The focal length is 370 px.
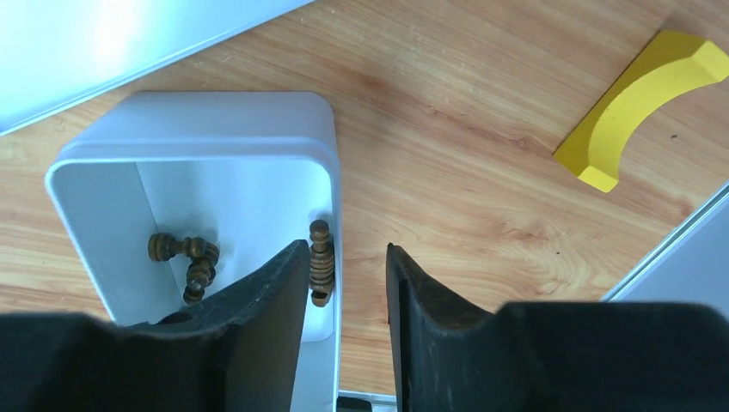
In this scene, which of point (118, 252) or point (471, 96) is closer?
point (118, 252)

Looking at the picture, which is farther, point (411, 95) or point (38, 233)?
point (38, 233)

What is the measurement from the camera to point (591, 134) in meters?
0.189

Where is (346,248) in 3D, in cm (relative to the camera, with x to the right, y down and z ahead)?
(-0.9, 2.8, 23.2)

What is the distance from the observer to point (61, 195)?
122 mm

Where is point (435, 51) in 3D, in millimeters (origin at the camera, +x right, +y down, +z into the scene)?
(34, -70, 170)

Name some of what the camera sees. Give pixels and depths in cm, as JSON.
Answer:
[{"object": "white tray", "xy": [198, 112], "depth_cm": 14.5}]

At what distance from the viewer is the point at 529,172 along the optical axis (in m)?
0.214

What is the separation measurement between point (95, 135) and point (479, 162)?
0.176 m

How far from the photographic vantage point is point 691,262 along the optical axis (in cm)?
27.9

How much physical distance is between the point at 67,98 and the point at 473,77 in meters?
0.185

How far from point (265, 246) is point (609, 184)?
19.2 centimetres

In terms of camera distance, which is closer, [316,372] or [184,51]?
[184,51]

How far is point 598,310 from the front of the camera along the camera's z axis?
34 millimetres

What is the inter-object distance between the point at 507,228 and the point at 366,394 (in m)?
0.207

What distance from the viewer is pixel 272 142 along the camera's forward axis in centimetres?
12.4

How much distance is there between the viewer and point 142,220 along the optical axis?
0.600ft

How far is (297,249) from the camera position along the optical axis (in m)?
0.128
